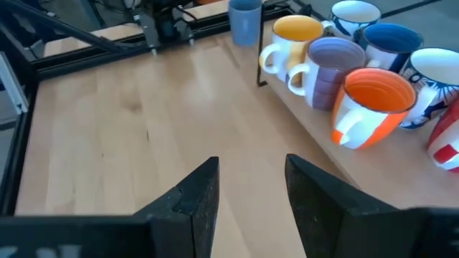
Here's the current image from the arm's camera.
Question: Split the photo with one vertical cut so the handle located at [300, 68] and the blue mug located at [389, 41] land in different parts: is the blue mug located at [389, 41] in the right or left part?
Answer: right

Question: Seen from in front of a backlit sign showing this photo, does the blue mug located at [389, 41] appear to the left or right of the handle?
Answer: right

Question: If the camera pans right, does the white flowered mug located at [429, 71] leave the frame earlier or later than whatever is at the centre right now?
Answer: later

